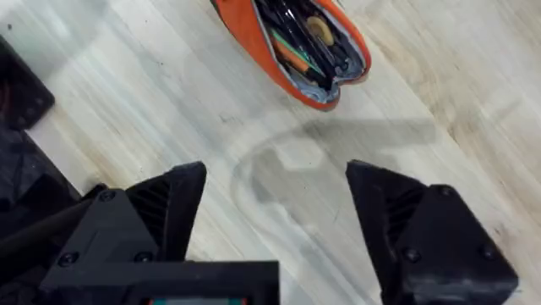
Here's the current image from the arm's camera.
1. How far from the camera would you say the surface at <204, 49> is, in mm? Digits only.
411
2. How far from the camera would you say the surface at <303, 106> is, in mm? Digits only.
407
3. How far from the camera would you say the surface at <107, 38> is, in mm? Digits only.
423
4. How far from the camera would you say the surface at <242, 199> is, in mm? Digits only.
431
5. How far from the camera would you say the surface at <435, 146> is, in mm? Digits only.
395
6. How far from the camera would you say the surface at <527, 149> is, in mm? Digits only.
383
7. Tell me how far into the scene the surface at <208, 150> sits, measured from the camera. [mm] Digits only.
428
